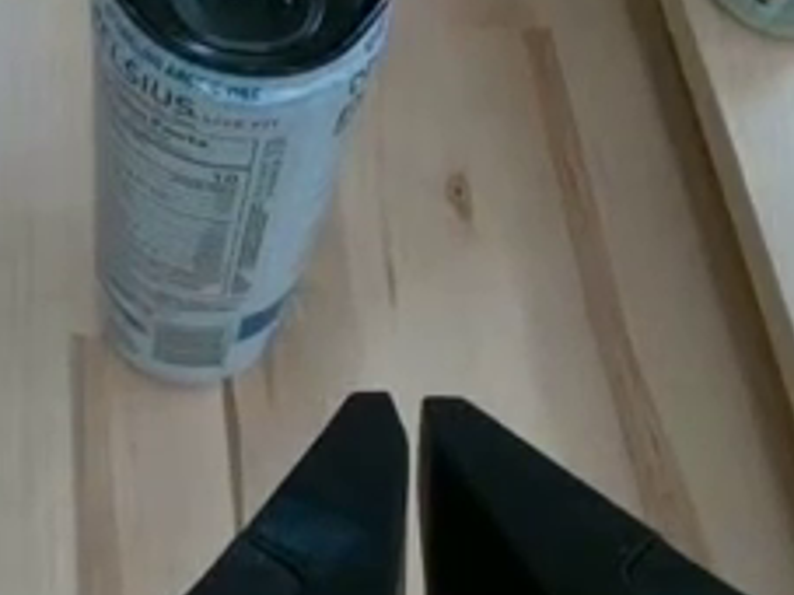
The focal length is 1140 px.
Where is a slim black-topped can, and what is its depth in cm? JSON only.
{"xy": [229, 96], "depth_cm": 20.3}
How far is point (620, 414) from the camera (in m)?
0.353
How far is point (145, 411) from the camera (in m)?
0.327
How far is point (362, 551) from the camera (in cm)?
7.3
